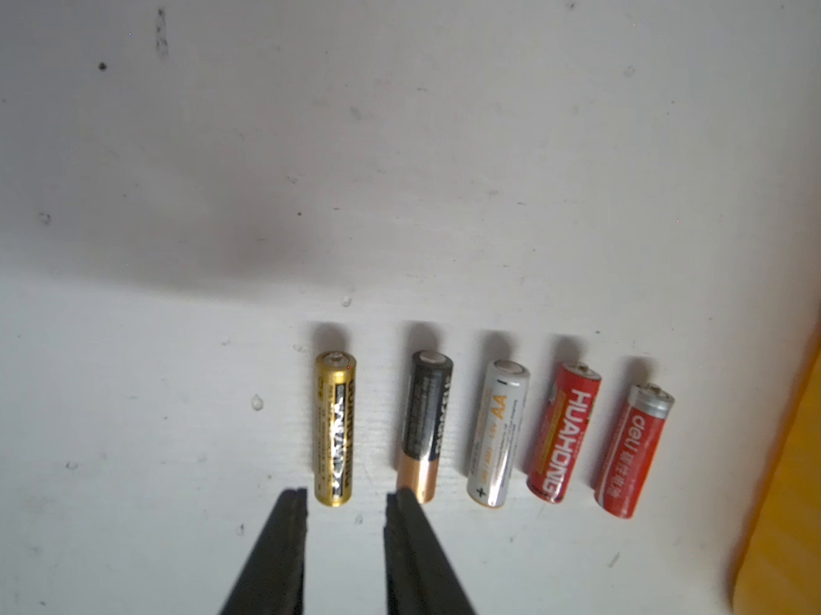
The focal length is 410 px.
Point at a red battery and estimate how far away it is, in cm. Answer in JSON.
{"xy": [578, 382], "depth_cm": 14.2}
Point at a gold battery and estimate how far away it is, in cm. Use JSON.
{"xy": [332, 364], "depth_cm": 13.0}
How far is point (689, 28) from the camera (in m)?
0.13
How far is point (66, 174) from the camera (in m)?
0.12
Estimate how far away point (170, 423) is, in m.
0.14
